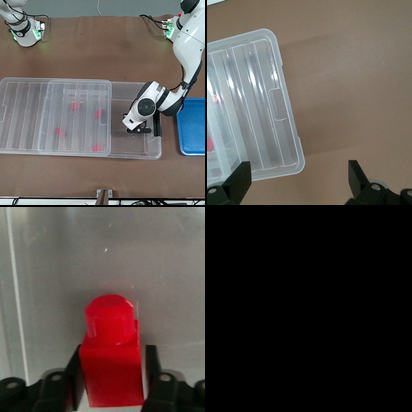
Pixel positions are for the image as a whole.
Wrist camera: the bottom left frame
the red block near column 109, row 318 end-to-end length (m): 0.059
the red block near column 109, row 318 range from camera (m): 0.118
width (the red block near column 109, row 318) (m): 0.030
